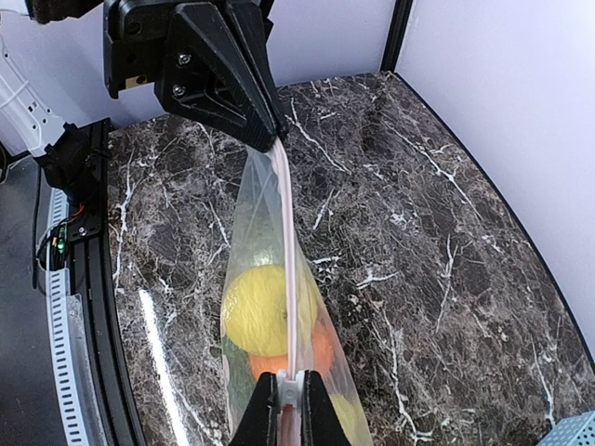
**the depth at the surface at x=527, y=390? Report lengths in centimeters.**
34.8

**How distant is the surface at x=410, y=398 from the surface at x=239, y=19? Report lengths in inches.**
17.3

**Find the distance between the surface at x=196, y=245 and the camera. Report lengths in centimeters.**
46.5

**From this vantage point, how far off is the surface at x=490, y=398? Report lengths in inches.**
13.8

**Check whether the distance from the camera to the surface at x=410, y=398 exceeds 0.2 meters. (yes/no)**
yes

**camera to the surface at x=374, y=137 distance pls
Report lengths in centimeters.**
59.8

